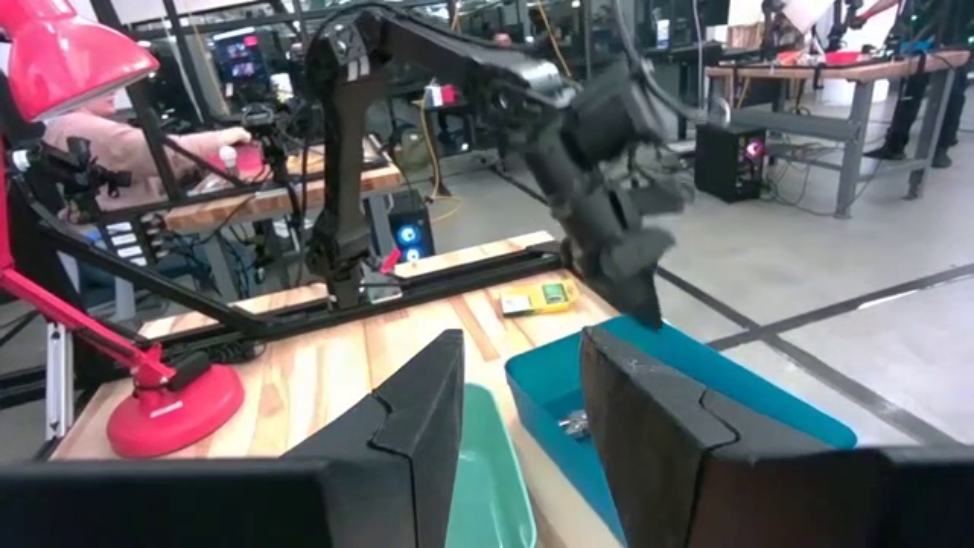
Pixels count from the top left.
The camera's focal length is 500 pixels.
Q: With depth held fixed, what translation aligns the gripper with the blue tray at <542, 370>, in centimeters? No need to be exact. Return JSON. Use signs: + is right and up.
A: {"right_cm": 5, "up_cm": -23}
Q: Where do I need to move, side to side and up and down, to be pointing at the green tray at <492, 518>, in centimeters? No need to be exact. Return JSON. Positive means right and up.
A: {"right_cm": 0, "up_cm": -29}
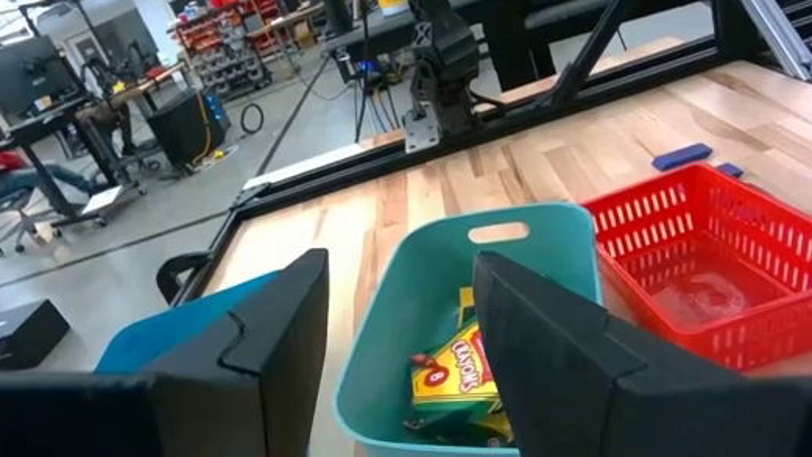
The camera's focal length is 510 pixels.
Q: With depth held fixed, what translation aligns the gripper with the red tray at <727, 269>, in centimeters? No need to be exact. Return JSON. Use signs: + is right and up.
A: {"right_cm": 25, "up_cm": -12}
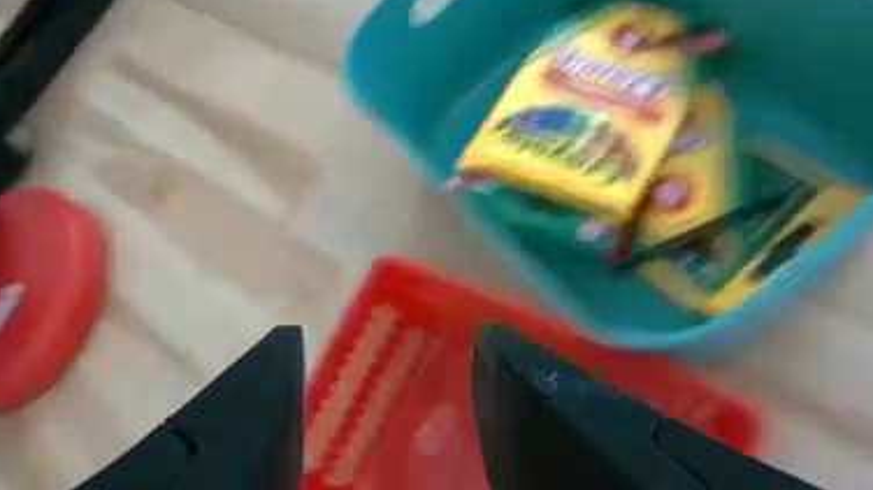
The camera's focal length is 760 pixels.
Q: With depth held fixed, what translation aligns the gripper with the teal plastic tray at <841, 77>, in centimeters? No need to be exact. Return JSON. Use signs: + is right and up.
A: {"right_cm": 18, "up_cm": 1}
